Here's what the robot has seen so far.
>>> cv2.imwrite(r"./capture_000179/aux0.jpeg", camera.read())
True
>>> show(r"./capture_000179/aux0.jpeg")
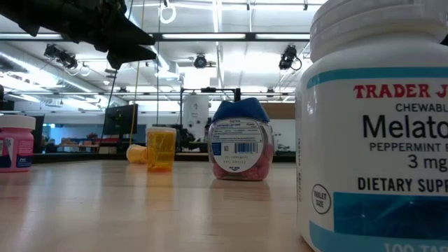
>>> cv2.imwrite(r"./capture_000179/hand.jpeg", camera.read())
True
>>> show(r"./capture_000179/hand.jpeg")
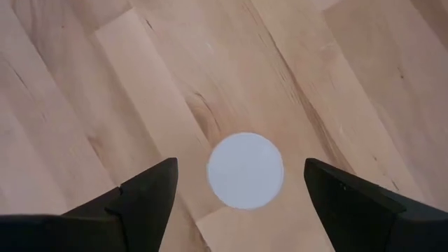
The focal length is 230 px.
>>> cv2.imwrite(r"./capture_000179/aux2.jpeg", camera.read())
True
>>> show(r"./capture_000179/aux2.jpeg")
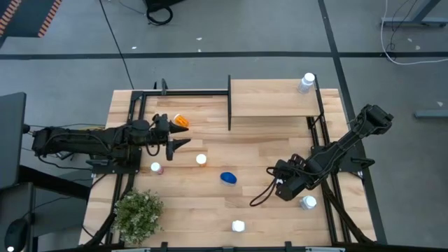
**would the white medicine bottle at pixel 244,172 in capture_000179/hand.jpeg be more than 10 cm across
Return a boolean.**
False

